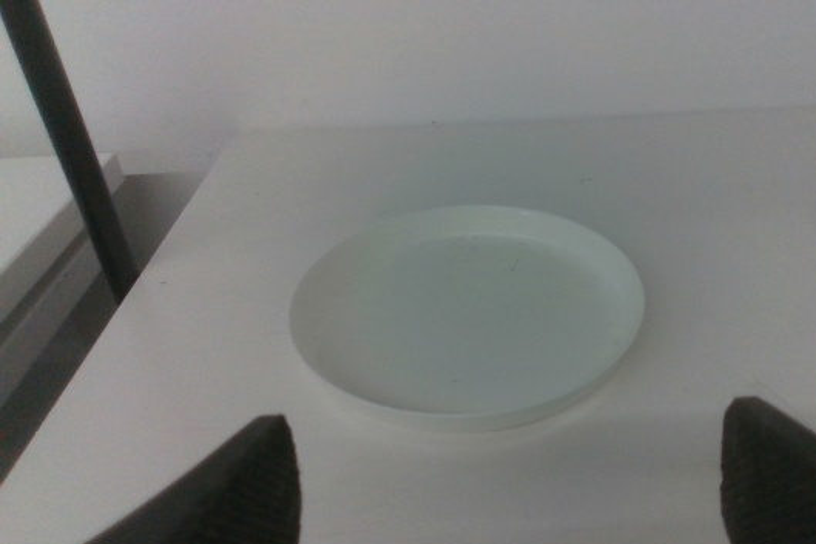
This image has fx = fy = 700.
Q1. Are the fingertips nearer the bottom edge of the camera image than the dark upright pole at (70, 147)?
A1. yes

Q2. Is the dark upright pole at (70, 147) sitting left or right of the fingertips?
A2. left

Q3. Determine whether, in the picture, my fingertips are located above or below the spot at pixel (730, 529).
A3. above

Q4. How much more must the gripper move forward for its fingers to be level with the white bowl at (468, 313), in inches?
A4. 10.1 inches

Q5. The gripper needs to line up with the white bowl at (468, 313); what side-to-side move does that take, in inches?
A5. left: 0.7 inches

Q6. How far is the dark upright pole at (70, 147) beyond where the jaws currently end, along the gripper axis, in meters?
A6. 0.278 meters

